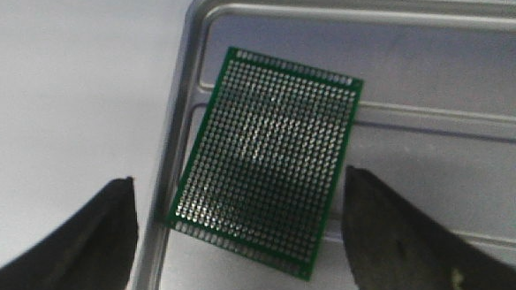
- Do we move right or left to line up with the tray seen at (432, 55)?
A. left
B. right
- B.
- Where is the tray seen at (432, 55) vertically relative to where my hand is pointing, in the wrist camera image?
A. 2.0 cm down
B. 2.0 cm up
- B.
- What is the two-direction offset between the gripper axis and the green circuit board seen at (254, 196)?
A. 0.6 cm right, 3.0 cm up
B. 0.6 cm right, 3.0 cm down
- B.
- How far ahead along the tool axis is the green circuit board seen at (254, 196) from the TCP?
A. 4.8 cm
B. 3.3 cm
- A.
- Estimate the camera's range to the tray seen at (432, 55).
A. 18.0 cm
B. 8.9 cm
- A.
